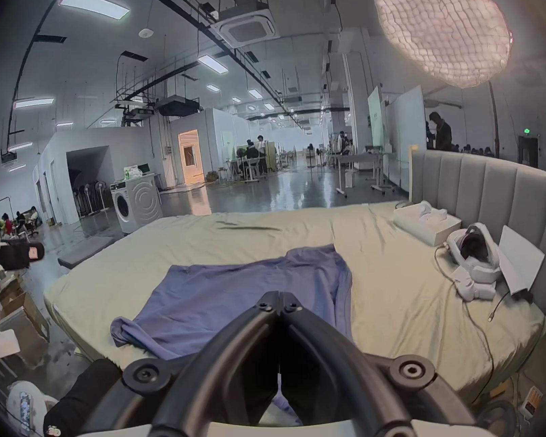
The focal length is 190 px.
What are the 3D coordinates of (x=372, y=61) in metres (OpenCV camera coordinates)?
(3.214, -5.090, 4.283)

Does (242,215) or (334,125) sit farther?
(334,125)

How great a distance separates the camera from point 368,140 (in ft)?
17.075

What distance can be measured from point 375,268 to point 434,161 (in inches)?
27.84

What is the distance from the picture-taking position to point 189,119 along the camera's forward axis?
672.0 cm

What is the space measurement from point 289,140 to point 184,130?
4.367 m

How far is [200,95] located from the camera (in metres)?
6.403

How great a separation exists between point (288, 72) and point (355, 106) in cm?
333.9

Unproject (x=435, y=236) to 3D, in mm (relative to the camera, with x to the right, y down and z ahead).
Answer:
(620, 73, 564)

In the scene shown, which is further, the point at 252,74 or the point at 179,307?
the point at 252,74

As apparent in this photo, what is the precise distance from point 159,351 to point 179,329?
3.27 inches

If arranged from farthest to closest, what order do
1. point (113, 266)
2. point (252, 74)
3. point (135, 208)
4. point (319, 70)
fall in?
1. point (319, 70)
2. point (252, 74)
3. point (135, 208)
4. point (113, 266)

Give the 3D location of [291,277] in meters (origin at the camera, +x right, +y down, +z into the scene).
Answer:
(0.056, 0.182, 0.579)

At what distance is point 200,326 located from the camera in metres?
0.410

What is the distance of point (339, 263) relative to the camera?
58.7 centimetres

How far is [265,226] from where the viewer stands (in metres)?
1.016

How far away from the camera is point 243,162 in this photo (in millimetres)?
6312

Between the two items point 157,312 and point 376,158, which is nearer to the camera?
point 157,312

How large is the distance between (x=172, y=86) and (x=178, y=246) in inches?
307.27

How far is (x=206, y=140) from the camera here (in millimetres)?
6875

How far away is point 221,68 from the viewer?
3963 mm

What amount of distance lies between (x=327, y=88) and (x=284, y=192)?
17.313ft

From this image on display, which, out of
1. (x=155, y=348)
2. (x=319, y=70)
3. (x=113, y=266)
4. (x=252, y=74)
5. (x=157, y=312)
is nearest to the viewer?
(x=155, y=348)
